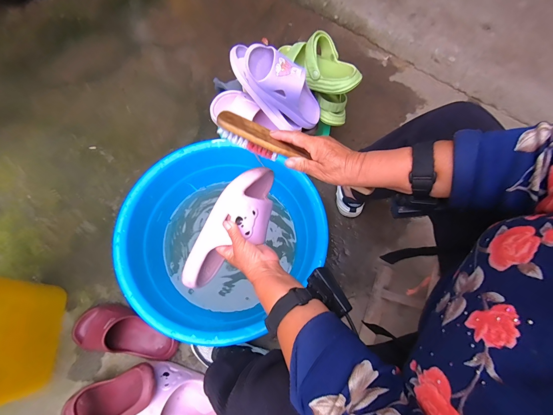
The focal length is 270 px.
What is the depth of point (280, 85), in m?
0.576
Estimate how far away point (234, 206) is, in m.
0.428
